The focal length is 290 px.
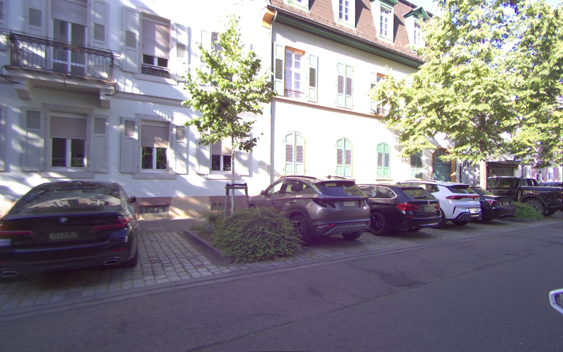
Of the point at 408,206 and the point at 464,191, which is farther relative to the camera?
the point at 464,191

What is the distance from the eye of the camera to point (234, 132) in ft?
23.1

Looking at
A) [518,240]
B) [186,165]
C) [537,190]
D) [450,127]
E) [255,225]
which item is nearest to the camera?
[255,225]

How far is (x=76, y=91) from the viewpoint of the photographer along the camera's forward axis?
961 centimetres

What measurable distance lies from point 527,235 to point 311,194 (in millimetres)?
6881

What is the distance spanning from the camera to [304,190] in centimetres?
696

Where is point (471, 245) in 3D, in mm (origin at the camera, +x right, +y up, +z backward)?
(4641, -1589, -7119)

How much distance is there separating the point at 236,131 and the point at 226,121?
725 millimetres

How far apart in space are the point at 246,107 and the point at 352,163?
993 cm

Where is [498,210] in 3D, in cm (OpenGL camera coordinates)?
(807, -117, -1087)

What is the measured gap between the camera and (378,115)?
17.2m

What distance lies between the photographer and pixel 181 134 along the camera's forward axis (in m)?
11.3

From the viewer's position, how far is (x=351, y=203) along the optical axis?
265 inches

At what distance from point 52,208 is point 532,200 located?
17635 millimetres

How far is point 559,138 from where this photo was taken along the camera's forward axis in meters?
19.0

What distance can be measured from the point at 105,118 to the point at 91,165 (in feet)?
5.38

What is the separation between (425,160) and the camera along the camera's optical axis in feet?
64.5

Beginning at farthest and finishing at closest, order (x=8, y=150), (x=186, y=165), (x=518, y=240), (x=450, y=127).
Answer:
(x=450, y=127), (x=186, y=165), (x=8, y=150), (x=518, y=240)

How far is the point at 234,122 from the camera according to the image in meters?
6.59

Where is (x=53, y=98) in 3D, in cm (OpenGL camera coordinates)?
(-746, 250, -937)

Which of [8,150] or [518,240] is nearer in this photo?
[518,240]

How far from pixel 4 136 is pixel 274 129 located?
9355 millimetres

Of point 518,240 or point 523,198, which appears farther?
point 523,198
